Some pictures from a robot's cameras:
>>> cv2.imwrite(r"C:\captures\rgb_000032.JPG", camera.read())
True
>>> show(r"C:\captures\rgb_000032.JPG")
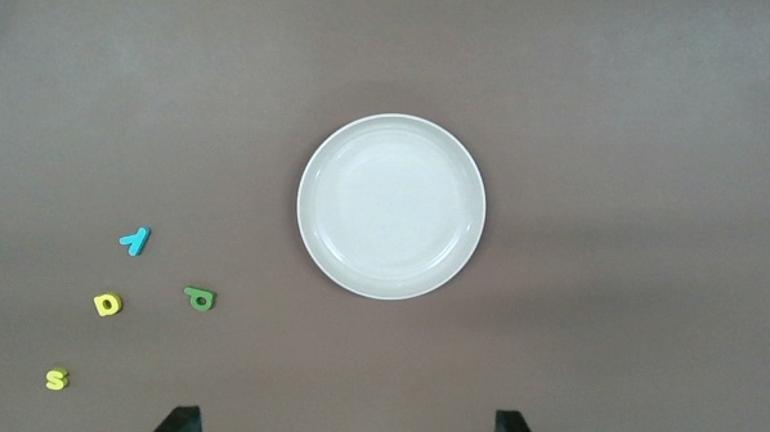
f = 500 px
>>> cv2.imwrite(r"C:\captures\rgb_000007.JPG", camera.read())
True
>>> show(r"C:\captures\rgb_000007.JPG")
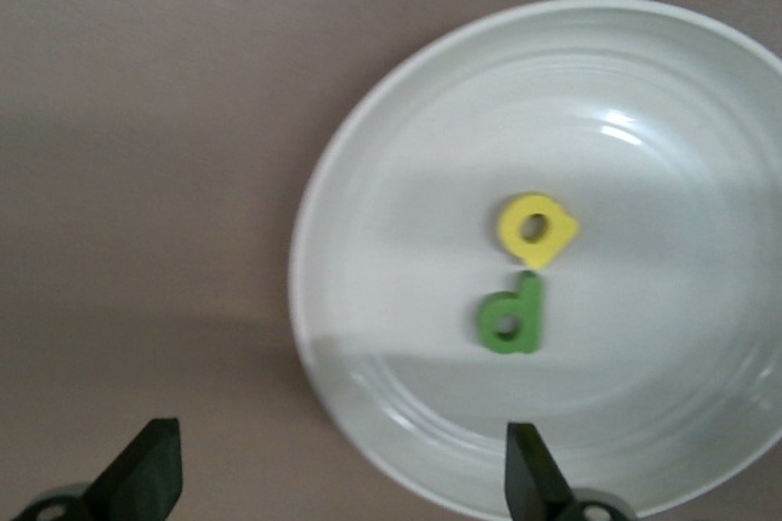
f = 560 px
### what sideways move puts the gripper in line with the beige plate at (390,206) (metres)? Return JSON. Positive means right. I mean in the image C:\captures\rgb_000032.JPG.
{"right_m": 0.020}

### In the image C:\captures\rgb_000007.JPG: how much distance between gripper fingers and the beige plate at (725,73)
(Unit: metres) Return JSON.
{"estimate_m": 0.167}

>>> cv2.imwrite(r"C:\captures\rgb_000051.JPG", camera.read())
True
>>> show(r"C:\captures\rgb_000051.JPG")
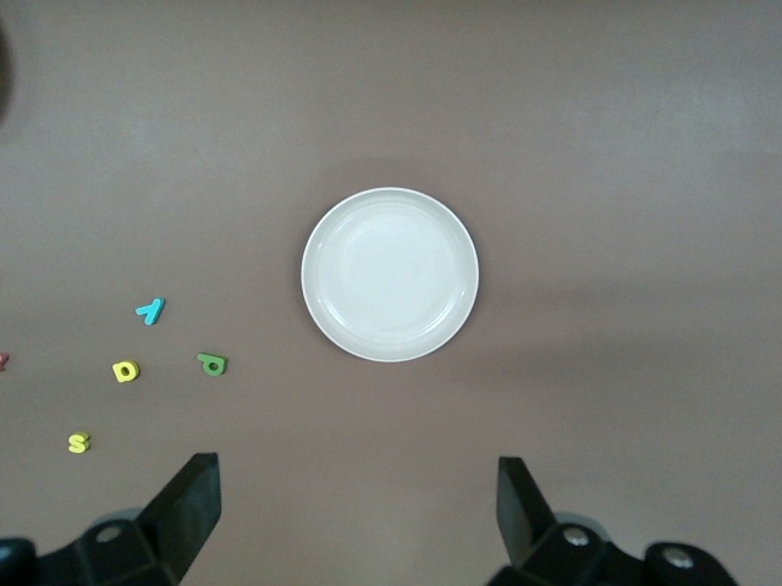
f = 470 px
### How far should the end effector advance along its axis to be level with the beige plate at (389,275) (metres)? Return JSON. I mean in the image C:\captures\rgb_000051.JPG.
{"estimate_m": 0.392}

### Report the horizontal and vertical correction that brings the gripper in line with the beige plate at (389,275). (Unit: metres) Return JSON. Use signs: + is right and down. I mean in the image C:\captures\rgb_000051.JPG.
{"right_m": 0.009, "down_m": -0.037}

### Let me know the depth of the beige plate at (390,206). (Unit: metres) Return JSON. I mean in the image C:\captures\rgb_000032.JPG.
{"estimate_m": 0.543}

